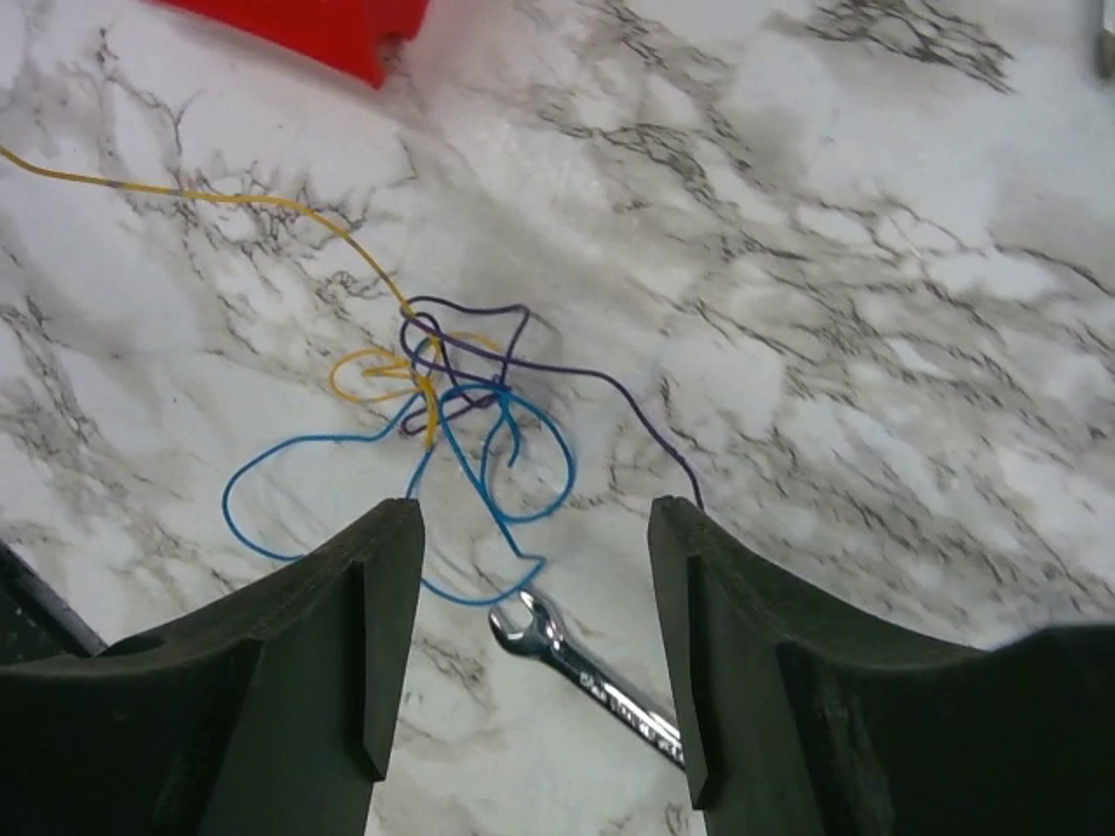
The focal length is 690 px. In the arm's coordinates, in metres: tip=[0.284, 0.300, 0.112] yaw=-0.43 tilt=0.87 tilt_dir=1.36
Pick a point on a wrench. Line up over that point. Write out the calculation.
Wrench: pixel (584, 671)
Spot straight below the gripper: (612, 470)
Offset right in the picture ≈ -0.011 m
Offset up in the picture ≈ -0.073 m
Picture right, in the arm's axes = (cos(yaw), sin(yaw)) = (cos(-0.43), sin(-0.43)) = (0.909, -0.417)
Picture up, in the arm's axes = (-sin(yaw), cos(yaw)) = (0.417, 0.909)
Move = offset right × picture right + offset up × picture up = -0.011 × (0.909, -0.417) + (-0.073) × (0.417, 0.909) = (-0.040, -0.062) m
Goal = tip + move = (0.284, 0.300) + (-0.040, -0.062) = (0.244, 0.238) m
Distance to move = √((-0.040)² + (-0.062)²) = 0.074 m
Lined up before the move (within 0.02 m)? 0.074 ≥ 0.02, so no
